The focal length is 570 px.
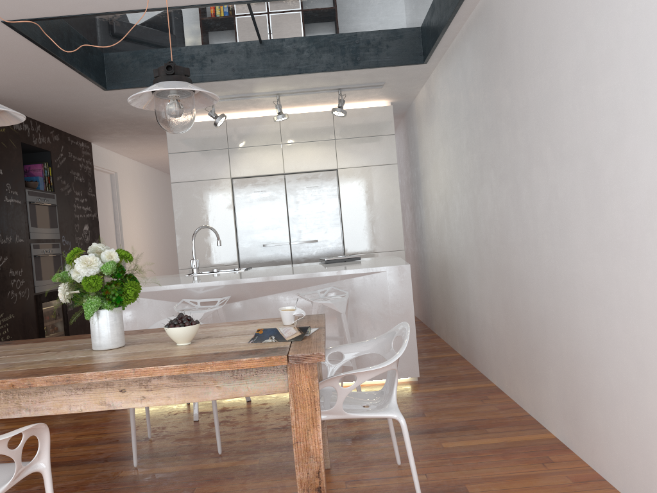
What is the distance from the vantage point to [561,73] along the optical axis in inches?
98.1

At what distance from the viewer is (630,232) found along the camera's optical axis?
204cm

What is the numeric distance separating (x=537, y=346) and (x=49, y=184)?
16.2 feet

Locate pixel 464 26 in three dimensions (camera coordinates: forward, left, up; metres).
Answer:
(3.95, -0.94, 1.53)

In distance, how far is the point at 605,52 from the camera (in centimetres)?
210

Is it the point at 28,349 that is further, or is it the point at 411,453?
the point at 28,349

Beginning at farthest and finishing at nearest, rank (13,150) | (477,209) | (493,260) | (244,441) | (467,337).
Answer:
(13,150) → (467,337) → (477,209) → (493,260) → (244,441)

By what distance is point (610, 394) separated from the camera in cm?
229

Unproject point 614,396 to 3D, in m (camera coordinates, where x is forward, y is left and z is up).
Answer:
(2.26, -1.14, -0.60)

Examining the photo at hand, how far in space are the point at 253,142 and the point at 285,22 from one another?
1762 mm

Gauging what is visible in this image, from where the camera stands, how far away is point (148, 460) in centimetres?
307

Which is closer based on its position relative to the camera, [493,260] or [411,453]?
[411,453]

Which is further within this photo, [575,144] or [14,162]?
[14,162]

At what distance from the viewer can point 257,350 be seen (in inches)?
80.8

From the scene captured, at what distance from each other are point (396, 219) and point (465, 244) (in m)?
1.63

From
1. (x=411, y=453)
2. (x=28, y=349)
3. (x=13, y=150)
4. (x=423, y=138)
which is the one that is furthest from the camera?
(x=423, y=138)

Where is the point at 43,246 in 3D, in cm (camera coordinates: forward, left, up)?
(550, 275, 0)

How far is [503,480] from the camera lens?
2472 mm

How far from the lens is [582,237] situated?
2.42 meters

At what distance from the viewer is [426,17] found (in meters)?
4.51

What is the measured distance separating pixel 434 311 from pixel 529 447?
3239mm

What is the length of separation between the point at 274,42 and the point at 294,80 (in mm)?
373

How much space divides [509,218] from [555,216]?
66 cm
